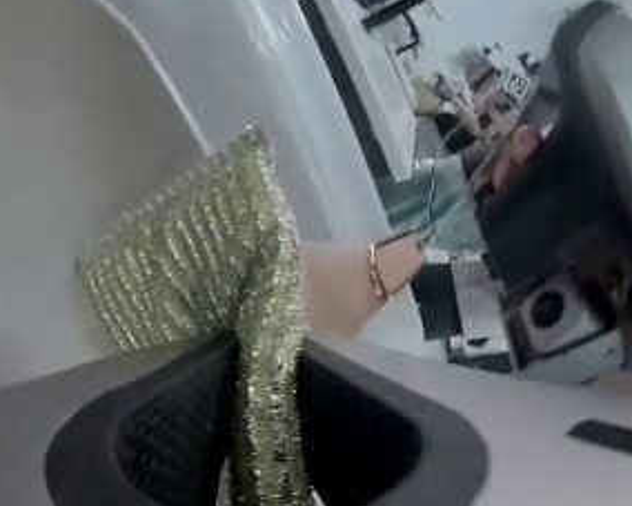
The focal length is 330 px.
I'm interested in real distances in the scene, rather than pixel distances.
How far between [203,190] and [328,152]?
0.145 meters

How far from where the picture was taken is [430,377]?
3.35 inches

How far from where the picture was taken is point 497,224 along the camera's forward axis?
0.142m

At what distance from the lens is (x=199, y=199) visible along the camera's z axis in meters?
0.108

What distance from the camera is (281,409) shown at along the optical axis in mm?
102

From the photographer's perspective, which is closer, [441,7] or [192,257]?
[192,257]

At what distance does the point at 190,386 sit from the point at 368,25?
3.102 feet

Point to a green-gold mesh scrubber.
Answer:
[205,261]

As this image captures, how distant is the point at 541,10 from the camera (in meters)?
2.559

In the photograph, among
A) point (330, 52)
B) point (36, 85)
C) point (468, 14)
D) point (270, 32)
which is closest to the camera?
point (36, 85)

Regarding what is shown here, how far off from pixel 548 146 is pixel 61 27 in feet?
0.609

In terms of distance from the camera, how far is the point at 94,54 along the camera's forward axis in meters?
0.088

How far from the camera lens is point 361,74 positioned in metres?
0.602

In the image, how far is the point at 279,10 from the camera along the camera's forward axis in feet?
0.667

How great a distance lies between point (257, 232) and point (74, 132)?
3.10 inches

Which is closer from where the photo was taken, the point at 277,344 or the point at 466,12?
the point at 277,344

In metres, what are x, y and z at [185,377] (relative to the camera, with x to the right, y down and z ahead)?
(-0.033, 0.034, 0.084)

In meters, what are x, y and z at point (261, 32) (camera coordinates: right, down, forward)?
(-0.033, -0.145, 0.188)
